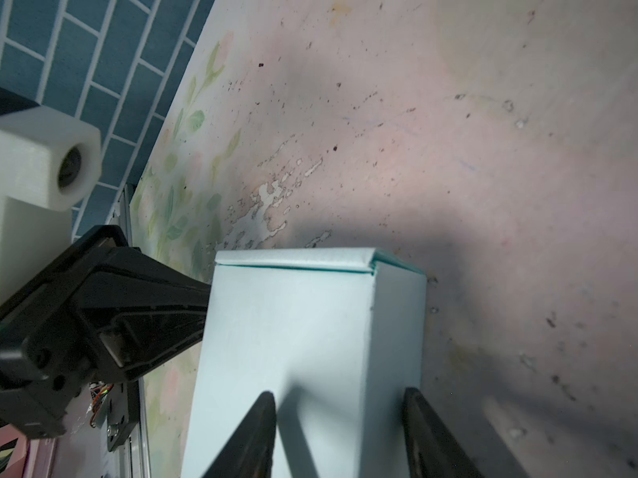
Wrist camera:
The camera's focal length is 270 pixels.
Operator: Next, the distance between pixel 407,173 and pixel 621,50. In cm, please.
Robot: 7.5
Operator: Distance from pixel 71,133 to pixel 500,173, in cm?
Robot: 17.1
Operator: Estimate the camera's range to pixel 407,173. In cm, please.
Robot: 12.8
